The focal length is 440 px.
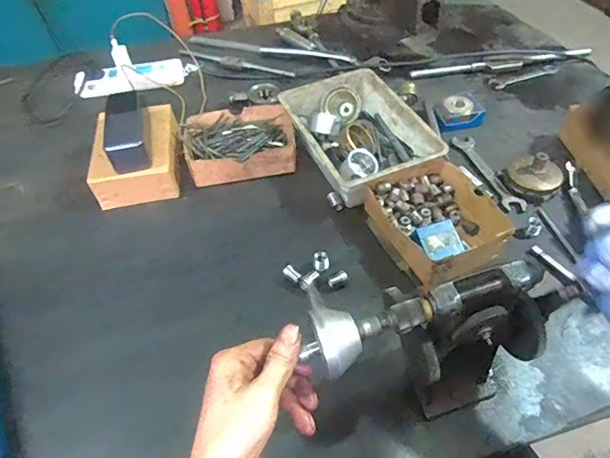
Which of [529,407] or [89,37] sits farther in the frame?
[89,37]

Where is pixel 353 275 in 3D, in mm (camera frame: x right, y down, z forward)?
(63, 60, 572)

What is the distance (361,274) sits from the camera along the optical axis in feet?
1.867

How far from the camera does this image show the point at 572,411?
1.509 ft

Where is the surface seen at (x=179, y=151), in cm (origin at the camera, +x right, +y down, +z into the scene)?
(-20.0, -12.3, 69.6)

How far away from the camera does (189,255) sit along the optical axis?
609 mm

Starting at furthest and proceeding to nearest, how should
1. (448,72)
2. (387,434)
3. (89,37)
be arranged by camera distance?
(89,37)
(448,72)
(387,434)

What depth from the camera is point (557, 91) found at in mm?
839

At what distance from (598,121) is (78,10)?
7.137 feet

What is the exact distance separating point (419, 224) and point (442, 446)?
0.283m

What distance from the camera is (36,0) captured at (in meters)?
1.919

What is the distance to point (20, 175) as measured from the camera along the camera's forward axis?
0.732 meters

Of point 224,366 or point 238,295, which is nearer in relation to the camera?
point 224,366

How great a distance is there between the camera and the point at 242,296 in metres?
0.584

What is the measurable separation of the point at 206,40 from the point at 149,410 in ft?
2.683

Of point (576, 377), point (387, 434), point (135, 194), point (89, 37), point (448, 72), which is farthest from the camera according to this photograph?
point (89, 37)

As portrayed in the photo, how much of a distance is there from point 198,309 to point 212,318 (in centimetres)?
2.2

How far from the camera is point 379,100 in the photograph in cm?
73.8

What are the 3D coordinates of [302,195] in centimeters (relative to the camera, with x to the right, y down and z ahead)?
(-0.5, -5.4, 69.9)

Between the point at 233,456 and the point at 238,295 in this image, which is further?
the point at 238,295

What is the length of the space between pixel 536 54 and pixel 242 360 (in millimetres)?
884

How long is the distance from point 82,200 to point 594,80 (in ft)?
3.105

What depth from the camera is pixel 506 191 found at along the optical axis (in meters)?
0.652
